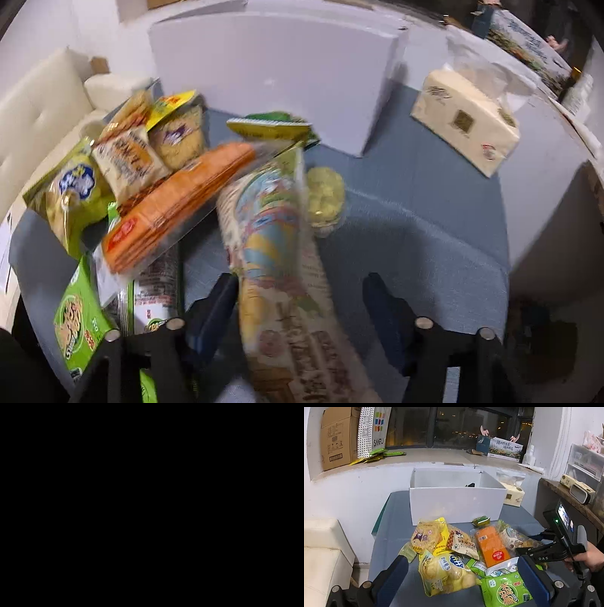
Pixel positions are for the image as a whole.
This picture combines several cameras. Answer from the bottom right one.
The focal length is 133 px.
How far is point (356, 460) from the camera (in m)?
0.472
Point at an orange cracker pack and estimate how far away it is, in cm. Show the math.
Location: (492, 547)
Endpoints: (479, 550), (502, 540)
Size in pixels = √((502 − 479)² + (550 − 540)²) = 25 px
Real size ≈ 5.8 cm
Depth = focal length × real size / size in pixels = 133 × 5.8 / 25 = 30.9 cm
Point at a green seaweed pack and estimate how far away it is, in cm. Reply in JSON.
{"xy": [507, 592], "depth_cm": 21.3}
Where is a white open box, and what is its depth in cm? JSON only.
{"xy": [455, 506], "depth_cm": 36.7}
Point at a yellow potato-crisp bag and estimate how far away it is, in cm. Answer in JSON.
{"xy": [444, 575], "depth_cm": 20.6}
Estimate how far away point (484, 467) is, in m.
0.595
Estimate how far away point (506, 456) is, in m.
0.897
